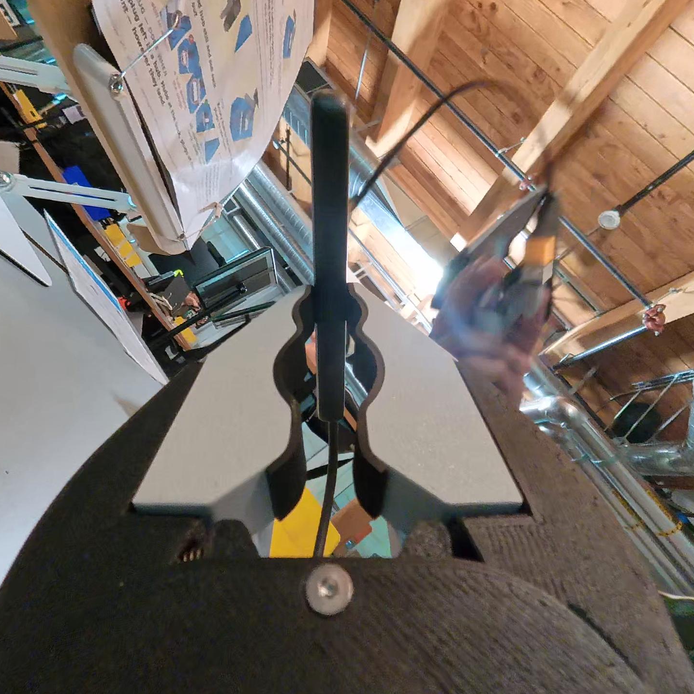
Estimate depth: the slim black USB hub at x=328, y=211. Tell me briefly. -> About 12 cm from the camera.
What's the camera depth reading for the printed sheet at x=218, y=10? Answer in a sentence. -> It's roughly 31 cm from the lens.
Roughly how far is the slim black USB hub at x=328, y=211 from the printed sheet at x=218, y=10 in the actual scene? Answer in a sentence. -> They're about 33 cm apart.
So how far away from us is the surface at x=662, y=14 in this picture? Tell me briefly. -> Looks like 168 cm.
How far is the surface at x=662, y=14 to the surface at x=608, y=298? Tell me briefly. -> About 184 cm, straight-line.
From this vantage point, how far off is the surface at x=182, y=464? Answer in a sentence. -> It's roughly 7 cm from the lens.
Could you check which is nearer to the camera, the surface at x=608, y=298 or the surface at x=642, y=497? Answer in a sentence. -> The surface at x=642, y=497 is in front.
